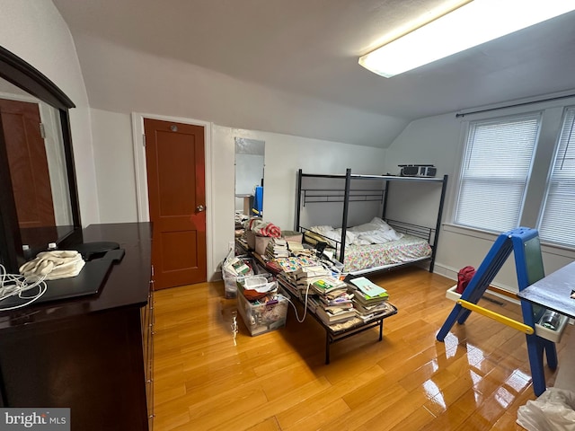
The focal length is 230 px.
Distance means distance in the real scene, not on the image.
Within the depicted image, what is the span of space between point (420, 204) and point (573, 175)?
1.57 metres

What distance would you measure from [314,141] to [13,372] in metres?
3.38

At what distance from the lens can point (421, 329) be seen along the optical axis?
219 cm

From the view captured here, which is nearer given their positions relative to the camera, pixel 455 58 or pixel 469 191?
pixel 455 58

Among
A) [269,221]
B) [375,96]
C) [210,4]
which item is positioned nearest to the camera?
[210,4]

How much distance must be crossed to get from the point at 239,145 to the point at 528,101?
10.8ft

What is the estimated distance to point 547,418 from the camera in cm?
125

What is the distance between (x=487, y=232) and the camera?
2.93 metres

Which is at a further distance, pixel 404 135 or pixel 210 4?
pixel 404 135

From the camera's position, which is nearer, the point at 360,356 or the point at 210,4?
the point at 210,4

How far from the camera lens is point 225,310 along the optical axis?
236 cm

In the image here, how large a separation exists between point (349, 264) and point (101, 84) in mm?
3005

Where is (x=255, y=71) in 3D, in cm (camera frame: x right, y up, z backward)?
(-29, 130, -207)

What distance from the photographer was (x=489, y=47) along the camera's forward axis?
1650mm

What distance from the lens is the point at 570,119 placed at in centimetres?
234

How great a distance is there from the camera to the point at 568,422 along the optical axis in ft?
3.89

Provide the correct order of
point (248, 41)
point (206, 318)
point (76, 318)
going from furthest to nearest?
point (206, 318), point (248, 41), point (76, 318)

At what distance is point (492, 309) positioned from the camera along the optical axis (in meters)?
2.57

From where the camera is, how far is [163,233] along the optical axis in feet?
8.70

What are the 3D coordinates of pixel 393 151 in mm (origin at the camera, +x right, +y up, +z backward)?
(1852, 1127, -4035)

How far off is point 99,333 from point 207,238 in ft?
7.04

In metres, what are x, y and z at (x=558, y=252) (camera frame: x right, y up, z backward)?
(2.87, -0.40, -2.44)

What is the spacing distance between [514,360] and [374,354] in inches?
43.7
